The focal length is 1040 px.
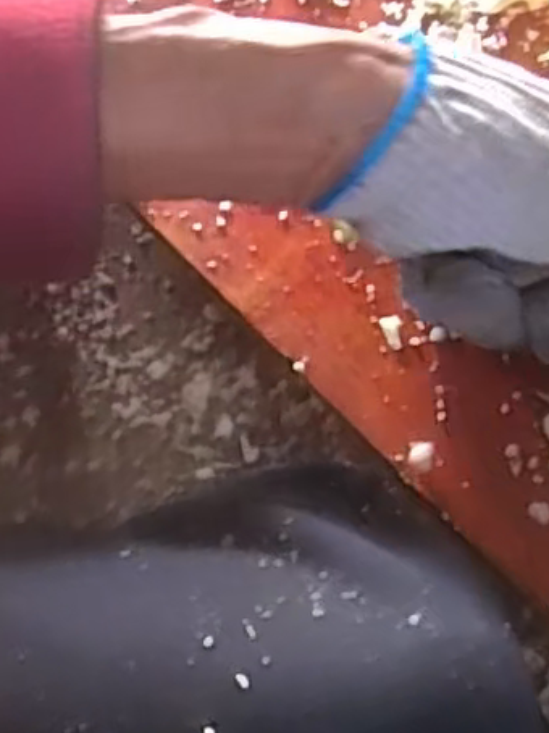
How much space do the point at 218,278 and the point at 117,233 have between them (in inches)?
16.36

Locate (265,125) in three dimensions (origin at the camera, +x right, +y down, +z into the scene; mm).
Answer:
(-2, -66, 279)

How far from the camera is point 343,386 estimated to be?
1.112 ft

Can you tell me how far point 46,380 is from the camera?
0.73 meters

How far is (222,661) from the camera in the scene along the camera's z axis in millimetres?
225

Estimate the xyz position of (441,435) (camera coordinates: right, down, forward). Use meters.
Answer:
(0.054, 0.022, 0.333)

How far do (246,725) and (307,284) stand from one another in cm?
16.9

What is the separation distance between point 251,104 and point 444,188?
0.06m

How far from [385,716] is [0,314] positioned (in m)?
0.56

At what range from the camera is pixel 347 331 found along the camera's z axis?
0.34 metres

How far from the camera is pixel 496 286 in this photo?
293mm

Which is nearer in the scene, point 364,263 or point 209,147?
point 209,147

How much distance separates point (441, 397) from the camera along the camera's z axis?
33.6cm

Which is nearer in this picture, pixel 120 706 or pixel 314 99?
pixel 120 706

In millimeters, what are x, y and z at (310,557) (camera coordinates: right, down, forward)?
(9, 47, 258)

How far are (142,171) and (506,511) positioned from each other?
0.15 metres

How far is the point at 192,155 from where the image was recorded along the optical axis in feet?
0.94

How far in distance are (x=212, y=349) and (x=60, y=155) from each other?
1.473 feet

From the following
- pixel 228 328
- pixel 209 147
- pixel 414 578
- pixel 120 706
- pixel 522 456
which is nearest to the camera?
pixel 120 706

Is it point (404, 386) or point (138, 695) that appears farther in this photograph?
point (404, 386)

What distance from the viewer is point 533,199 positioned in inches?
10.56

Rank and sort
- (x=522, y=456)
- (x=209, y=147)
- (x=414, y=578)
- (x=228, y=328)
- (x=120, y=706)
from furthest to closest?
(x=228, y=328) > (x=522, y=456) > (x=209, y=147) > (x=414, y=578) > (x=120, y=706)

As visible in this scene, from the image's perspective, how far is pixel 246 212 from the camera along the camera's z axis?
35.7 centimetres
